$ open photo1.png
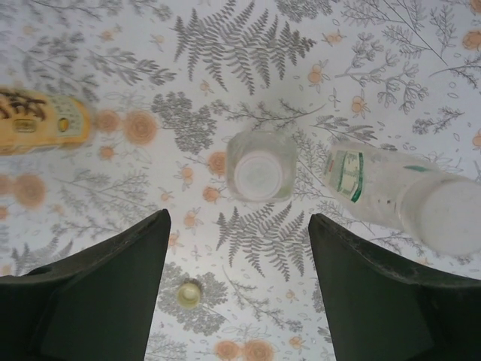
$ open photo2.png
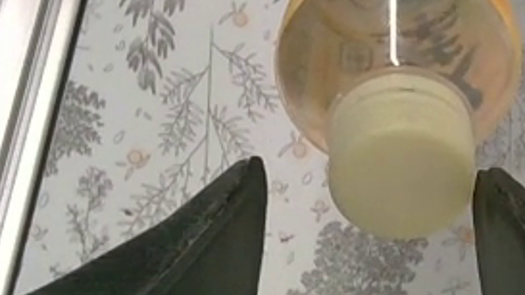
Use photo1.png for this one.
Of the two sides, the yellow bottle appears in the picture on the left.
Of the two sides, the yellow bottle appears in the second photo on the right.
